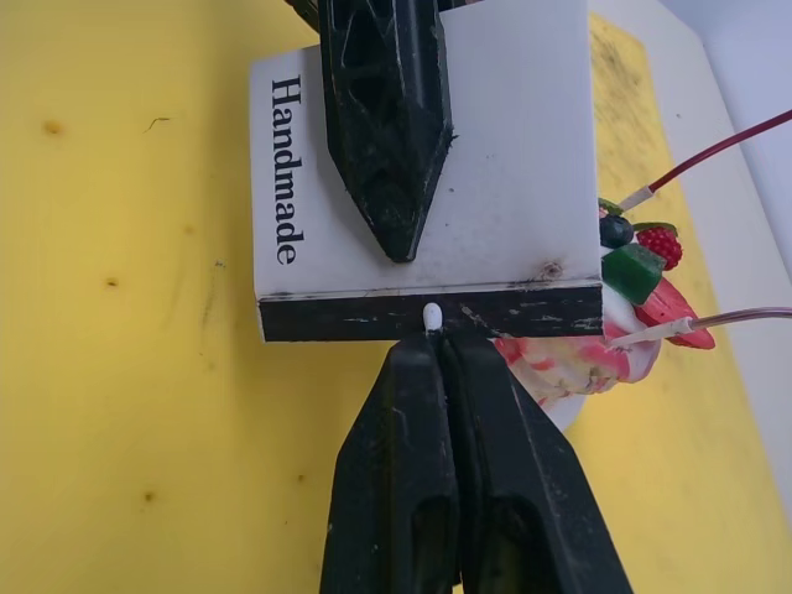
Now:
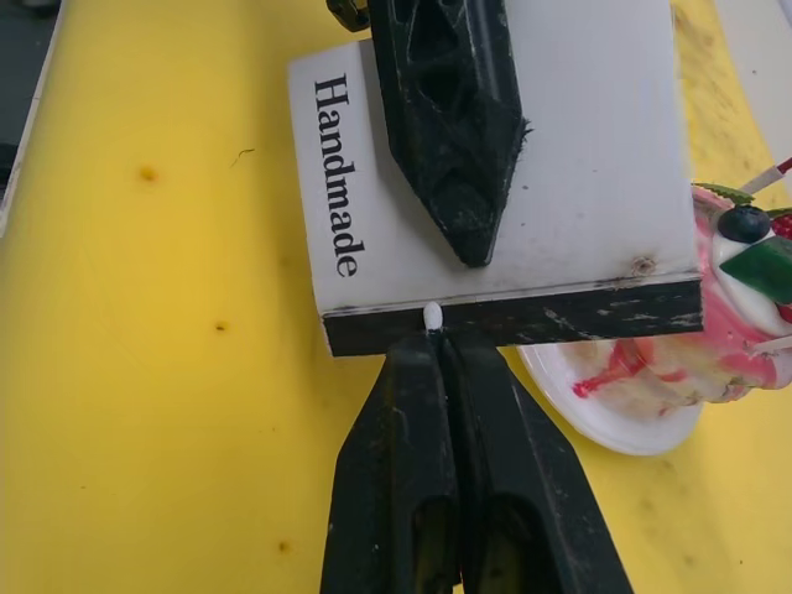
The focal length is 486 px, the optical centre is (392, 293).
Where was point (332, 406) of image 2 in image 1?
[218, 368]
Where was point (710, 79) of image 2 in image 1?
[633, 114]
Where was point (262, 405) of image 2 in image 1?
[147, 360]
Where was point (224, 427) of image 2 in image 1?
[104, 377]
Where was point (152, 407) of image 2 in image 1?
[30, 351]
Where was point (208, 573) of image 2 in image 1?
[69, 514]
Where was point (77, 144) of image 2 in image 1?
out of view
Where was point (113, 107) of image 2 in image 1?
[23, 59]
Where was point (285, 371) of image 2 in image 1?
[174, 331]
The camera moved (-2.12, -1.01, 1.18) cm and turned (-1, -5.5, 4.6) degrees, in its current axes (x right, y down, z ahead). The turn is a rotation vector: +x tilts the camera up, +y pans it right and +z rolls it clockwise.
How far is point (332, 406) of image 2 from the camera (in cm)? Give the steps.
In image 1: (218, 368)
Lens distortion: small
Without the rotation = (218, 368) rotated by (1, 5.5, -4.6) degrees = (275, 369)
Parallax in x = 275 - 332 = -57 px
Pixels from centre = 275 - 392 = -117 px
Depth = (focal length · move right - pixels from centre · move ahead) / parallax = (486 · (-2.12) - (-117) · 1.18) / (-57) = (-1030.32 - (-138.06)) / (-57) = -892.26 / (-57) = 15.7 cm
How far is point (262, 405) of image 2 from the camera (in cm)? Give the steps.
In image 1: (147, 360)
Lens distortion: small
Without the rotation = (147, 360) rotated by (1, 5.5, -4.6) degrees = (209, 366)
Parallax in x = 209 - 262 = -53 px
Pixels from centre = 209 - 392 = -183 px
Depth = (focal length · move right - pixels from centre · move ahead) / parallax = (486 · (-2.12) - (-183) · 1.18) / (-53) = (-1030.32 - (-215.94)) / (-53) = -814.38 / (-53) = 15.4 cm
